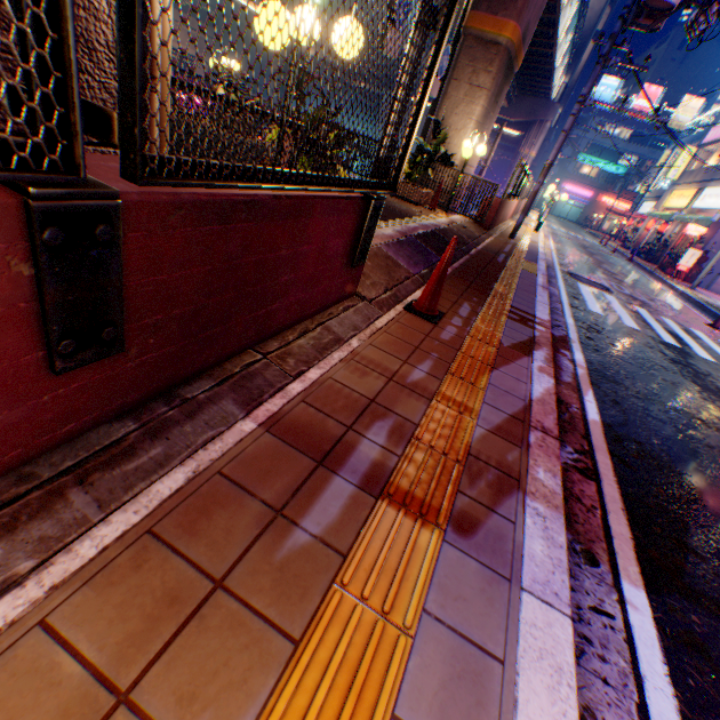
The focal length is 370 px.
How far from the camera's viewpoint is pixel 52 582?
1128mm

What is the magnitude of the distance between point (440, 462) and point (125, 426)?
1.60 meters

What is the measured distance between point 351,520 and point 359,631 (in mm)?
423

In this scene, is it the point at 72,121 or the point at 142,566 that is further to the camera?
the point at 142,566

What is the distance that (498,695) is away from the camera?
1231 millimetres

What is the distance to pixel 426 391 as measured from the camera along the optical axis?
271 cm

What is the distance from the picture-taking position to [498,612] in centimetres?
147

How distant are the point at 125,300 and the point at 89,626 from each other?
1.02 meters

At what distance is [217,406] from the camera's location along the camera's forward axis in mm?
1913

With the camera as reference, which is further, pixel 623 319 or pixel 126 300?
pixel 623 319

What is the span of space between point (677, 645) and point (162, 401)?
2.83 meters

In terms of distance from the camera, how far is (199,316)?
5.95ft

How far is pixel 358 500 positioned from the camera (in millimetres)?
1721

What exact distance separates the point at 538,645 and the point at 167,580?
54.9 inches

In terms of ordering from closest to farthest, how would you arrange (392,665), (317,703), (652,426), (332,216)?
(317,703) < (392,665) < (332,216) < (652,426)

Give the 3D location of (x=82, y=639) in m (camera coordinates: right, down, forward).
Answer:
(-0.79, 0.79, 1.04)

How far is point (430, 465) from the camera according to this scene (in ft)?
6.74

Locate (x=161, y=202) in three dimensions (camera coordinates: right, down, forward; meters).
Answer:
(-0.73, -0.58, 1.35)

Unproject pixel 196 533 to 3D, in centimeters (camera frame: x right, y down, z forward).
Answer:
(-62, 65, 138)

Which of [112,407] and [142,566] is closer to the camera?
[142,566]

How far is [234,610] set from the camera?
1209 mm

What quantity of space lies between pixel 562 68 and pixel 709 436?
3727cm

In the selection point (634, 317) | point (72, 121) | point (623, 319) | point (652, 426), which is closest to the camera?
point (72, 121)
